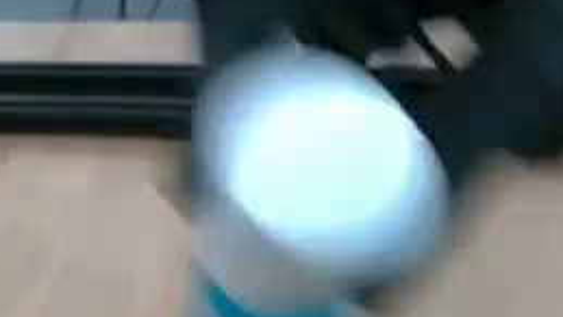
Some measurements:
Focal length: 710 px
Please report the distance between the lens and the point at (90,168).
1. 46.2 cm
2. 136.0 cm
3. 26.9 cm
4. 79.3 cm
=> 1.
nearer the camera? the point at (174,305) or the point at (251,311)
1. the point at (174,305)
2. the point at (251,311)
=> 2.
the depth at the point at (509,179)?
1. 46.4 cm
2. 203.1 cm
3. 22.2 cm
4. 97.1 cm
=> 1.
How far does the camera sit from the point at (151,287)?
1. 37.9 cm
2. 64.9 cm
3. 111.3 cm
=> 1.
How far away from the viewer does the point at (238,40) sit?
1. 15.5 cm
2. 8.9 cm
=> 2.
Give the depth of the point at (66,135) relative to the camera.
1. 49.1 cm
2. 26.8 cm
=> 1.
